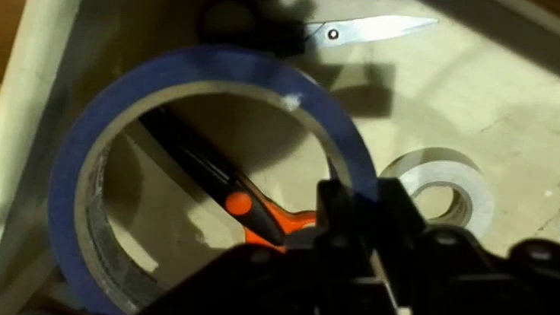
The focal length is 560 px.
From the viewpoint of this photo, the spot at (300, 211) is 33cm away.
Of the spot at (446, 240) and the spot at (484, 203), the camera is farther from the spot at (484, 203).
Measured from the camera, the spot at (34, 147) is 15cm away.
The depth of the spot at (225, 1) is 28cm.
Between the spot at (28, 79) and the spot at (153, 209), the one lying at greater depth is the spot at (153, 209).
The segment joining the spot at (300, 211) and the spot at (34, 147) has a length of 20cm.
